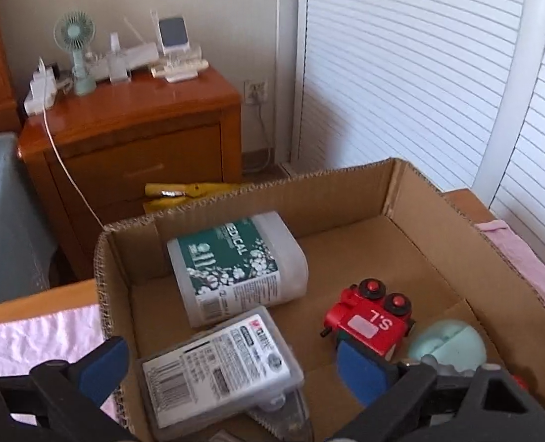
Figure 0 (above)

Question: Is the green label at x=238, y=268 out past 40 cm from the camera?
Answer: No

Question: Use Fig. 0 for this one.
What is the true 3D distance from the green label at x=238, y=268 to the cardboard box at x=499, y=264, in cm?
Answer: 18

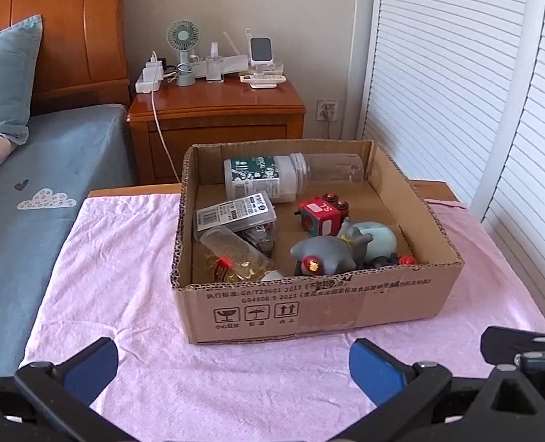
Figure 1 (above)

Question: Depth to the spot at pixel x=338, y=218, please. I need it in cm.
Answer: 40

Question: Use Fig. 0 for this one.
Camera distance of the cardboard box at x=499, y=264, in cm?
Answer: 22

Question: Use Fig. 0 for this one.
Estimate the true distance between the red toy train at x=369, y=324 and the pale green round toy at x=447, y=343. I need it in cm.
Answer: 5

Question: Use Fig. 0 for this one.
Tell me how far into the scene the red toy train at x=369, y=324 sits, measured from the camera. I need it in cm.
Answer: 21

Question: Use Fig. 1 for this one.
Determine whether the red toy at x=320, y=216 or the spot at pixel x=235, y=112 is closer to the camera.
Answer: red toy at x=320, y=216

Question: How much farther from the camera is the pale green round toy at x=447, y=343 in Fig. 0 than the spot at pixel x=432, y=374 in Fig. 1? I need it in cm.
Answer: 12

